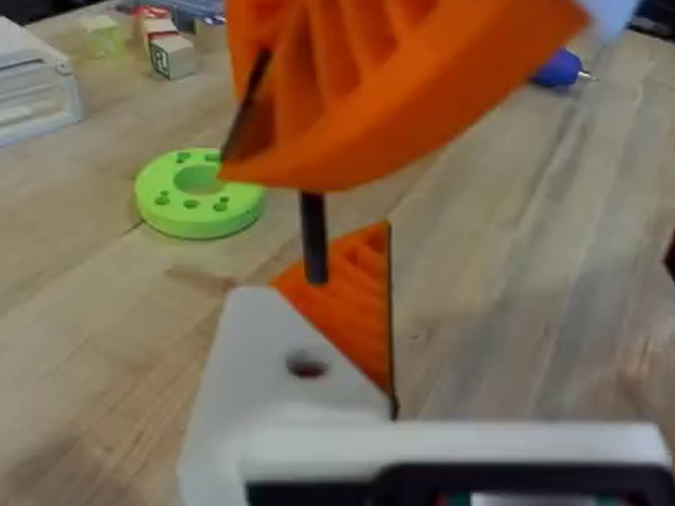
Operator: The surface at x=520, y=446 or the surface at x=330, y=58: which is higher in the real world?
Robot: the surface at x=330, y=58
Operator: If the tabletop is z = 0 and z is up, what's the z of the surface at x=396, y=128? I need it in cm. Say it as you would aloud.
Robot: twenty-four centimetres
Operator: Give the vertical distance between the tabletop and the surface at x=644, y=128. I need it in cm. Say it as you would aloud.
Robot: zero centimetres
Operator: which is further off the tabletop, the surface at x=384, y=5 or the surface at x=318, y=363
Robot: the surface at x=384, y=5
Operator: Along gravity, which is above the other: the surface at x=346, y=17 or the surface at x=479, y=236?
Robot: the surface at x=346, y=17
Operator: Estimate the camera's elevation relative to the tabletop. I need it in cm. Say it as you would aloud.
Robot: twenty-eight centimetres
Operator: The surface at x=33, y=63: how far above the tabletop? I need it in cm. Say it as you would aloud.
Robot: four centimetres
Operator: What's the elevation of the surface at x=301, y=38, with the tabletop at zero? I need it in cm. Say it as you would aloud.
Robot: twenty-four centimetres
